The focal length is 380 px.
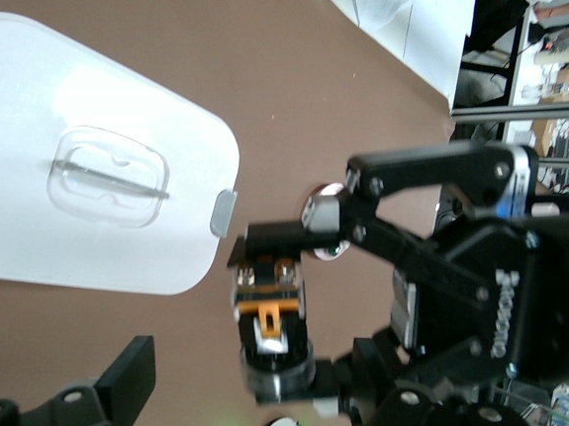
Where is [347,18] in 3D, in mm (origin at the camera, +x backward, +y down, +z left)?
(-877, -444, -144)

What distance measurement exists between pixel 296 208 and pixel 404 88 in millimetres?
526

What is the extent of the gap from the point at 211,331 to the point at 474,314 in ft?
2.028

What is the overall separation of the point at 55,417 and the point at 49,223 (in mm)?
321

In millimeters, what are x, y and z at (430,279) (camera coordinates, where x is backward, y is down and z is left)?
(-166, 29, -63)

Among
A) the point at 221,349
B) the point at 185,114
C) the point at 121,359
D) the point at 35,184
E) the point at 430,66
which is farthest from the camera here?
the point at 430,66

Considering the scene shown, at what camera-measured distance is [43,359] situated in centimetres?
51.6

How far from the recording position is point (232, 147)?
51.1 cm

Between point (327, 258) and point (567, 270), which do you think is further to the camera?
point (327, 258)

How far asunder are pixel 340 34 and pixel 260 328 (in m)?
0.851

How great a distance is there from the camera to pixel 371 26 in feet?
3.093

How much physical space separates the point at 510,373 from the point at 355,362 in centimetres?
8.8

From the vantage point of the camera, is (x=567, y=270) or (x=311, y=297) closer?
(x=567, y=270)

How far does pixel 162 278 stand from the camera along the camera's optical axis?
46.5 centimetres

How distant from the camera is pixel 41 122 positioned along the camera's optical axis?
1.157ft

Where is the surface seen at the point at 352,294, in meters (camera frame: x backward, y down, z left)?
(-1.042, 0.220, -0.185)

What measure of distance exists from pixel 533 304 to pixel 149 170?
15.17 inches

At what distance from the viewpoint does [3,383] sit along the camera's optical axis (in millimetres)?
486

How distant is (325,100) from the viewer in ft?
2.820

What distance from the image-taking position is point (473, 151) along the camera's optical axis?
15.6 centimetres

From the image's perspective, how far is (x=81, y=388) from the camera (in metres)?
0.109

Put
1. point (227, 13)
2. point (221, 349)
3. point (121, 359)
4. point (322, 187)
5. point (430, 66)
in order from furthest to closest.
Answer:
1. point (430, 66)
2. point (322, 187)
3. point (221, 349)
4. point (227, 13)
5. point (121, 359)

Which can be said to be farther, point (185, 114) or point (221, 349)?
point (221, 349)
